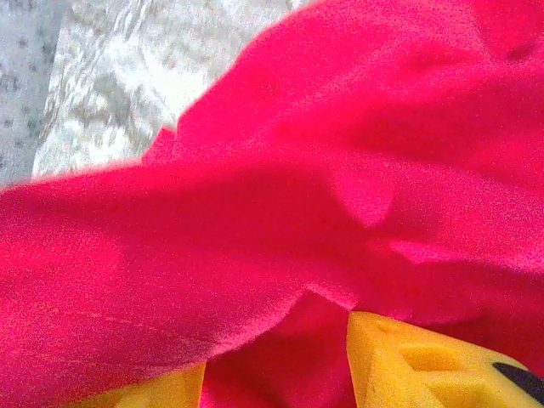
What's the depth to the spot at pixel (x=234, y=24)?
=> Close to 275 millimetres.
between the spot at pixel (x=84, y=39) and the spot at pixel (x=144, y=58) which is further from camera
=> Farther: the spot at pixel (x=84, y=39)
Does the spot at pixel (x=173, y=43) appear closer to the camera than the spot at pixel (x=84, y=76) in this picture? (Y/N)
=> Y
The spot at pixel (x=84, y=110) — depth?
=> Somewhere near 391 millimetres.
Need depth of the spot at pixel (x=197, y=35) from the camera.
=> Maybe 297 millimetres.
